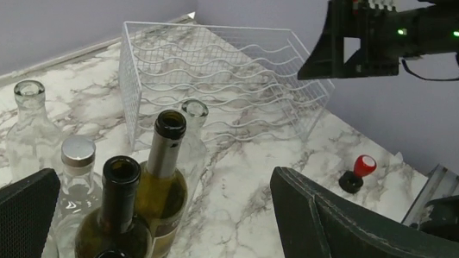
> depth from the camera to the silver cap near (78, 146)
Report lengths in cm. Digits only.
36.8
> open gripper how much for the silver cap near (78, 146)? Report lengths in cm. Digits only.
3.2
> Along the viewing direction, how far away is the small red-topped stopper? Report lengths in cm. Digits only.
67.2
